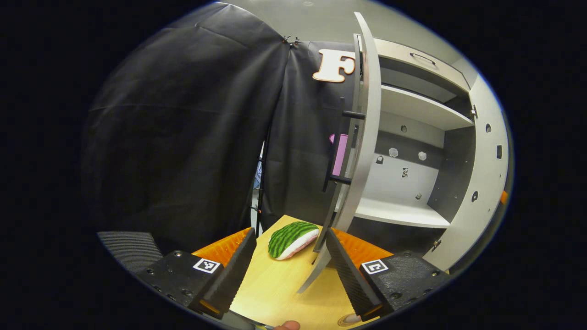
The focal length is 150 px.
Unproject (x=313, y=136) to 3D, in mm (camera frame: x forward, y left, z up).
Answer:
(767, -108, 187)

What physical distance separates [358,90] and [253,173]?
2.084ft

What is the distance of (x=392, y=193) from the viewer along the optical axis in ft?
1.854

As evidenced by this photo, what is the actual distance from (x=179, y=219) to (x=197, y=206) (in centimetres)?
10.1

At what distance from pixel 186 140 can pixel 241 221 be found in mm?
586

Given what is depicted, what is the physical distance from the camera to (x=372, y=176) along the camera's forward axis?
598mm

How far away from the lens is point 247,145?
25.60 inches

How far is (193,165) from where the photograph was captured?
0.415 meters

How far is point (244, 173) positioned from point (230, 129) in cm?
24.8

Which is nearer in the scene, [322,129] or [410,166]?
[410,166]

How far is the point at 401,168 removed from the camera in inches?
21.15

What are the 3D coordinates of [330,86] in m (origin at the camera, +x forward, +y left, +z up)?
(0.681, -0.208, 0.508)

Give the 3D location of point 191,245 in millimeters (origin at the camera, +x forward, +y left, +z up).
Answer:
(408, 414, -361)

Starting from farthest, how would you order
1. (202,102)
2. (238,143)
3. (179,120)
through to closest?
(238,143), (202,102), (179,120)

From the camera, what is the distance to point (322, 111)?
729mm

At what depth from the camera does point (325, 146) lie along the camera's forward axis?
0.753m

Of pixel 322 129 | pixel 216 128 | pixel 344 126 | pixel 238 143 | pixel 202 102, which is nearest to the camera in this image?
pixel 202 102

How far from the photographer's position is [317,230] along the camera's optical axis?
0.604m

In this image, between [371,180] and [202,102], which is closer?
[202,102]

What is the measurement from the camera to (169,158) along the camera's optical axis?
336mm

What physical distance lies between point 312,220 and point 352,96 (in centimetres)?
83.8

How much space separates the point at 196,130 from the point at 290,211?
72.8cm

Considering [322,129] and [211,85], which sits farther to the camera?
[322,129]
